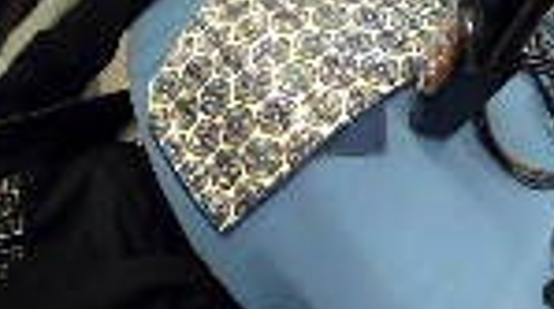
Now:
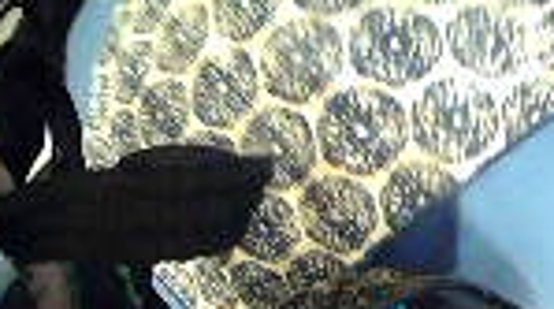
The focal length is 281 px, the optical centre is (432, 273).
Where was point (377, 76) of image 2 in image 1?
[344, 54]
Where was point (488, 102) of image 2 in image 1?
[393, 64]
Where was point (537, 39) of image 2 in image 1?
[414, 43]
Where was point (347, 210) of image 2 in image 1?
[326, 106]
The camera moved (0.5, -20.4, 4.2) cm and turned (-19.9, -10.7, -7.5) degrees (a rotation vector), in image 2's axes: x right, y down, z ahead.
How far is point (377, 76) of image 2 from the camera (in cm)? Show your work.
In image 1: (344, 54)
Lens distortion: too large to triangulate
Estimated depth ≈ 10.3 cm
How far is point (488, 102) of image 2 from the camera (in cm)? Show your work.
In image 1: (393, 64)
Lens distortion: too large to triangulate
Estimated depth ≈ 11.3 cm
